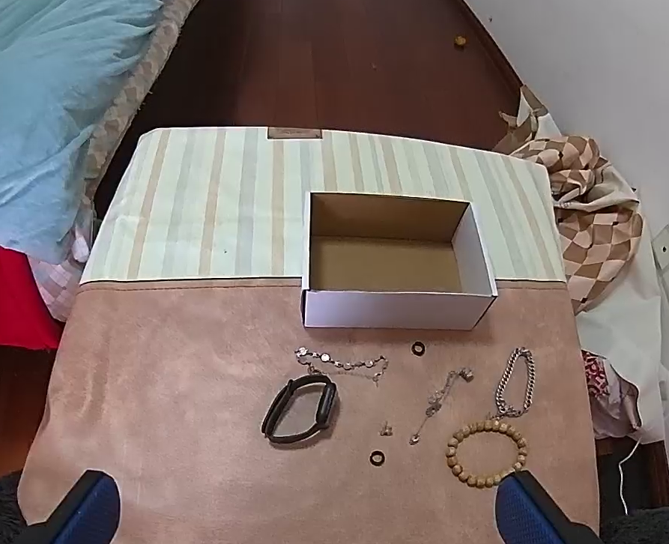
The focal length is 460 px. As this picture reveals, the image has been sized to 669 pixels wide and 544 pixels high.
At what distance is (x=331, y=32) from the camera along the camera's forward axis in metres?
1.730

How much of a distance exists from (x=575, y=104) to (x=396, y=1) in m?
1.244

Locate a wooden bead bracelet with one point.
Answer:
(486, 455)

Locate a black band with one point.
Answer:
[301, 410]

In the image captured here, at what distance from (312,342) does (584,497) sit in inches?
12.93

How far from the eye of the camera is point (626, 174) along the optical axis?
973 millimetres

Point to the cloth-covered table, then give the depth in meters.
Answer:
[166, 430], 0.385 meters

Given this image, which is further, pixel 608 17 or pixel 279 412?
pixel 608 17

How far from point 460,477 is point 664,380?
68.3 cm

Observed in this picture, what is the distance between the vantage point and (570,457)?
401 mm

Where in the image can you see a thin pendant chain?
[438,401]

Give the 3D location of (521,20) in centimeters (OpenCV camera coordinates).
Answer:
(69.5, -95.7, 143.1)

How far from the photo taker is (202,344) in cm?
43.8

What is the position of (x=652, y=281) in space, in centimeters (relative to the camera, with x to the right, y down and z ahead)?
(71.0, -0.8, 84.8)

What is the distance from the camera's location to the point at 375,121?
1.388 metres

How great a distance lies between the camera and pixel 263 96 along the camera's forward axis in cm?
142.2

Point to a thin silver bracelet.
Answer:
[328, 363]

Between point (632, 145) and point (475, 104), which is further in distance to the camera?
point (475, 104)

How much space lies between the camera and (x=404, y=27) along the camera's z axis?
1.821 meters

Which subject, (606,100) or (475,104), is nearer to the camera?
(606,100)

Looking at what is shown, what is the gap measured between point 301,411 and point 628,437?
2.824 feet

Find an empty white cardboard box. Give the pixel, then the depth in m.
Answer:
(400, 299), 0.413 m

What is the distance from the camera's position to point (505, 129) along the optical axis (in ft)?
4.760
